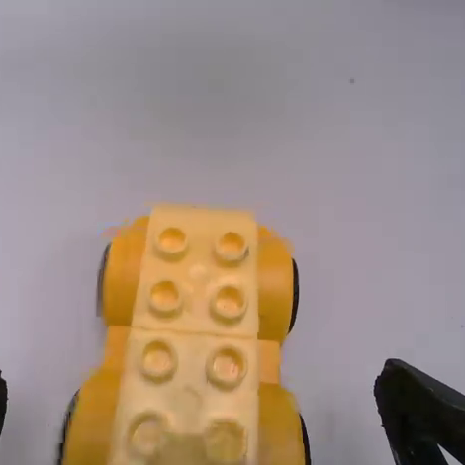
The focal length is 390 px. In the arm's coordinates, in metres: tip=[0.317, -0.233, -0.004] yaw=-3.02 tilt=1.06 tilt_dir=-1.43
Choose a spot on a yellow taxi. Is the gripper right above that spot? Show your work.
Yellow taxi: pixel (196, 298)
Where the gripper would land: (186, 381)
Gap right in the image ≈ 0.002 m
Gap up in the image ≈ 0.019 m
Image right, in the arm's axes = (cos(yaw), sin(yaw)) = (cos(-3.02), sin(-3.02)) = (-0.993, -0.121)
Image up, in the arm's axes = (-sin(yaw), cos(yaw)) = (0.121, -0.993)
Move = gap right × image right + gap up × image up = 0.002 × (-0.993, -0.121) + 0.019 × (0.121, -0.993) = (0.000, -0.019) m
New position = tip + move = (0.317, -0.233) + (0.000, -0.019) = (0.317, -0.252) m
Length of the move = √(0.000² + (-0.019)²) = 0.019 m
Lined up (within 0.02 m)? 0.019 < 0.02, so yes
